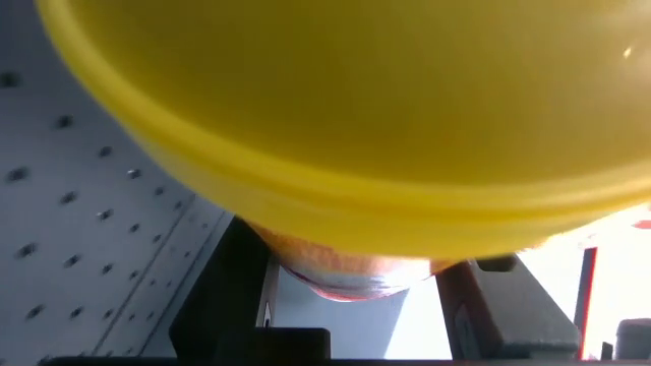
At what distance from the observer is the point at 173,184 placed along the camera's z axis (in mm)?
205

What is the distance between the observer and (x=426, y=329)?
0.242 m

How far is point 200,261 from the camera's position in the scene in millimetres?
272

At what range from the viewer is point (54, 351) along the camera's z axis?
165 millimetres

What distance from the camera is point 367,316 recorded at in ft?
0.801
